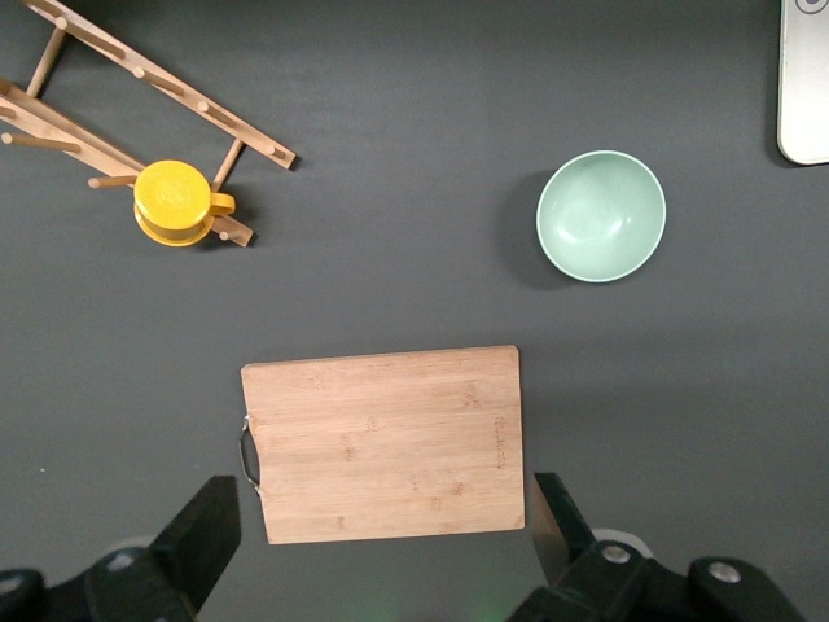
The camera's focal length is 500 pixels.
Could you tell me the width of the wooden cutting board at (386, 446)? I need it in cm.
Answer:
Approximately 32.4 centimetres.
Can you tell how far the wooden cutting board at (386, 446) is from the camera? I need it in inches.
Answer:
Approximately 24.2 inches.
